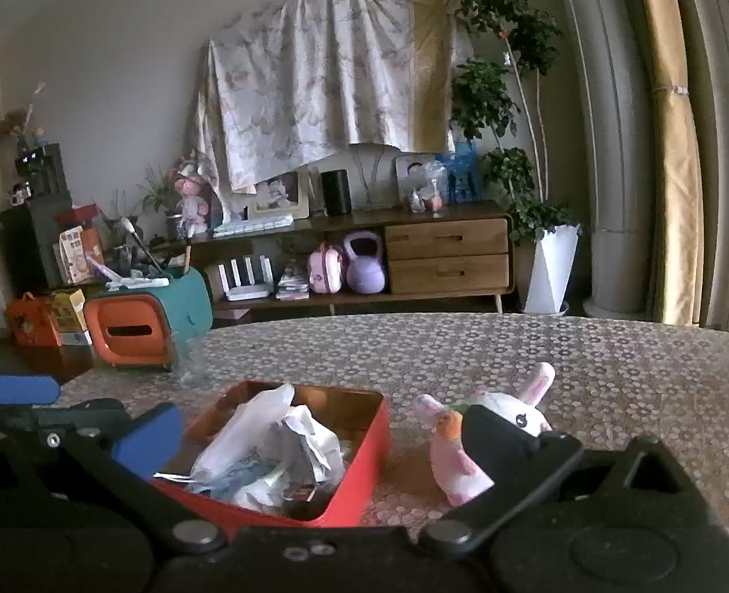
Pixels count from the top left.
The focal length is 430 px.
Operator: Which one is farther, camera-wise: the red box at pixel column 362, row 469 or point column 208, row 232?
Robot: Point column 208, row 232.
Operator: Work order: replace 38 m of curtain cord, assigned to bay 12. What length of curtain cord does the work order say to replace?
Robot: 38 m
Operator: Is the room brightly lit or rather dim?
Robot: Rather dim, with soft light.
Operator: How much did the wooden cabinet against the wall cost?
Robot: The photo can't tell me that.
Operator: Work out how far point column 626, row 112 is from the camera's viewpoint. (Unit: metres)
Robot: Approx. 1.32 m.
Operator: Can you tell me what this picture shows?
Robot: A living room seen from behind a dark gripper, with a red box of crumpled plastic and a plush toy on a patterned surface, and a wooden cabinet, a draped cloth and a tall plant behind.
